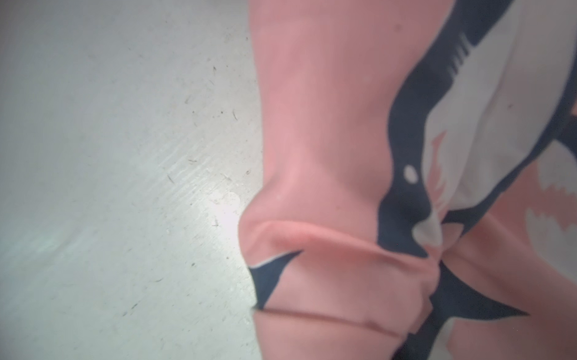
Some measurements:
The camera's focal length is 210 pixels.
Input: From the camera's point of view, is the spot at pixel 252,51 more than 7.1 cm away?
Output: Yep
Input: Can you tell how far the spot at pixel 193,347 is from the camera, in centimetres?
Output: 11.7 cm
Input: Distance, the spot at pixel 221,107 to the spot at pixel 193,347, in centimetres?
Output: 12.8 cm
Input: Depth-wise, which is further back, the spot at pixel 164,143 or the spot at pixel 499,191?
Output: The spot at pixel 164,143
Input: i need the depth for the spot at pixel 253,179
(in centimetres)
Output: 11.6 cm
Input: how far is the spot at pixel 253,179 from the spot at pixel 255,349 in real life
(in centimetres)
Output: 8.6 cm
